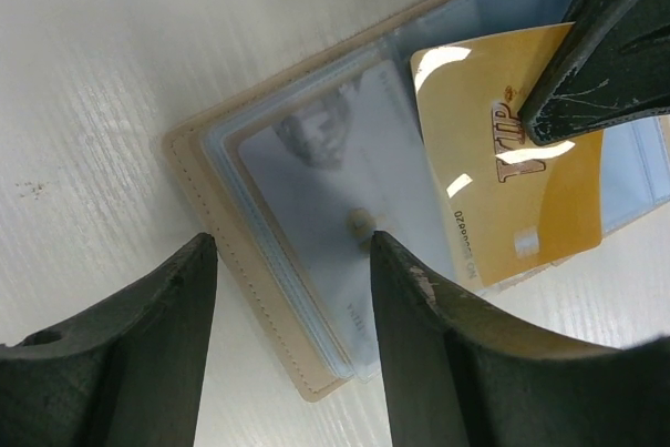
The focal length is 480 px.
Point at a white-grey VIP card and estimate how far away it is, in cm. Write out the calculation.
Location: (331, 158)
Edges: (293, 260), (433, 187)
Span in pixels = √((433 - 293)² + (260 - 187)²) = 158 px
Real span ≈ 5.0 cm
Depth = focal length × real span / span in pixels = 480 × 5.0 / 158 = 15.2 cm
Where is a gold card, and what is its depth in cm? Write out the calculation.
Location: (521, 189)
Edges: (433, 173), (603, 132)
Span in pixels = √((603 - 433)² + (173 - 132)²) = 175 px
Real span ≈ 5.5 cm
Depth = focal length × real span / span in pixels = 480 × 5.5 / 175 = 15.1 cm
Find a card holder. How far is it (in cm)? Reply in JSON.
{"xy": [299, 161], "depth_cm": 14.4}
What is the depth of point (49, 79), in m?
0.14
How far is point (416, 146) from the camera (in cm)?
14.9
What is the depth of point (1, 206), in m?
0.14
